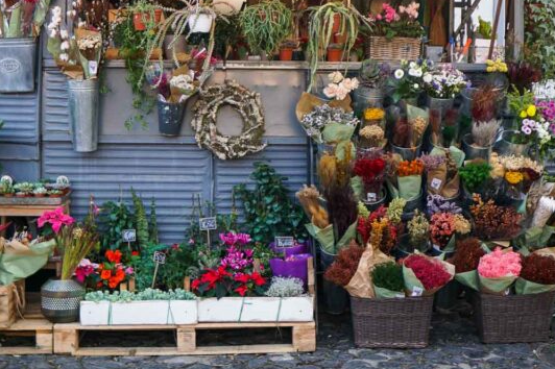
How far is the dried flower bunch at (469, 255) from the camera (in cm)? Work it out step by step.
Opposite edges: (467, 237), (467, 271)
Physical span ≈ 22.4 cm
Span in pixels = 271 − 237 = 34 px
Focal length ≈ 960 px
Distance = focal length × physical span ÷ span in pixels = 960 × 22.4 ÷ 34 = 632.5 cm
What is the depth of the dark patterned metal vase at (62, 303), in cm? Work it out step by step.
Opposite edges: (40, 298), (84, 298)
Physical span ≈ 28.3 cm
Span in pixels = 84 − 40 = 44 px
Distance = focal length × physical span ÷ span in pixels = 960 × 28.3 ÷ 44 = 617.5 cm
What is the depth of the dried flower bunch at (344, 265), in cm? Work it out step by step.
Opposite edges: (355, 242), (330, 282)
Physical span ≈ 30.3 cm
Span in pixels = √((355 − 330)² + (282 − 242)²) = 47 px
Distance = focal length × physical span ÷ span in pixels = 960 × 30.3 ÷ 47 = 618.9 cm
